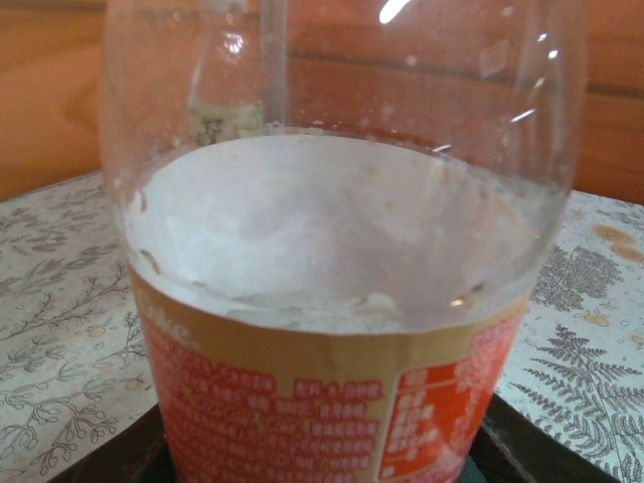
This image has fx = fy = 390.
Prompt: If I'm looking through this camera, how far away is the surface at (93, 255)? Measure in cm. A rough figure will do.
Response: 33 centimeters

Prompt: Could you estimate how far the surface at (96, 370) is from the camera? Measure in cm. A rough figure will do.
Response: 22 centimeters

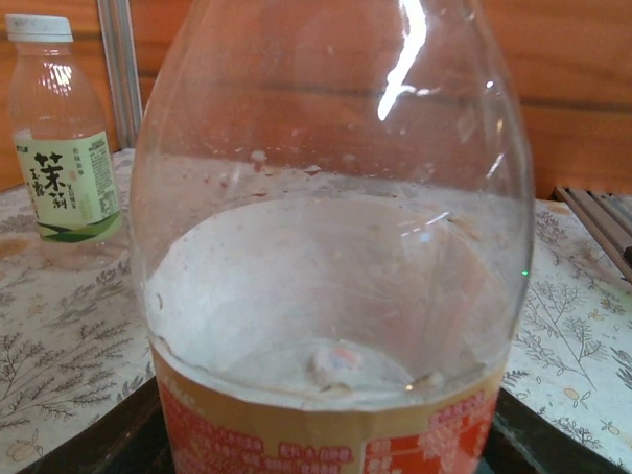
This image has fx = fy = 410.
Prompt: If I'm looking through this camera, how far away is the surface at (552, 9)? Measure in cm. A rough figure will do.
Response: 52 centimeters

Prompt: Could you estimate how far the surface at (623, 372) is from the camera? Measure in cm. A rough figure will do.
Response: 28 centimeters

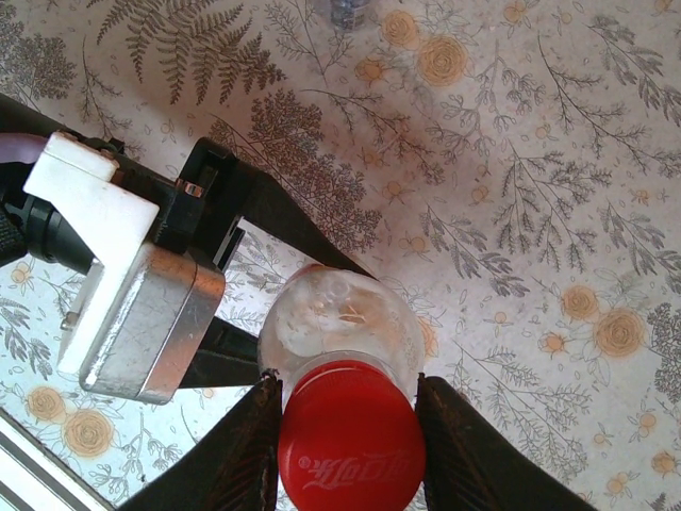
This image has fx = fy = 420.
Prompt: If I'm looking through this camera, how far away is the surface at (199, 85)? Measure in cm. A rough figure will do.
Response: 32 centimeters

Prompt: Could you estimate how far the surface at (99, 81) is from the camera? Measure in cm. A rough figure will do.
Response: 32 centimeters

